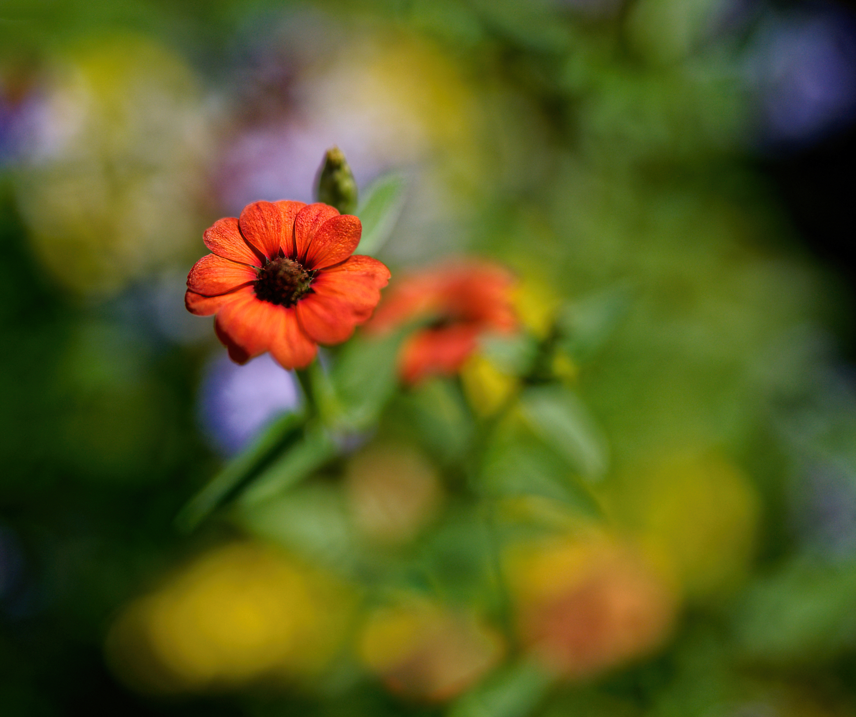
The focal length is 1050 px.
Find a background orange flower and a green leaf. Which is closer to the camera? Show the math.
Background orange flower: at (447, 315), depth: about 25.2 cm
Green leaf: at (239, 469), depth: about 22.8 cm
Compare the depths: 22.8 < 25.2
Closer to the camera: green leaf
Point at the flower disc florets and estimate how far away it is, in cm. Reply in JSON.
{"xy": [283, 282], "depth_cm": 20.0}
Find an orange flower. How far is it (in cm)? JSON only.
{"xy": [285, 281], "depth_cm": 20.0}
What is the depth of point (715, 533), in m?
0.378
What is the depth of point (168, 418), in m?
0.374
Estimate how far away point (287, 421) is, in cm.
23.4
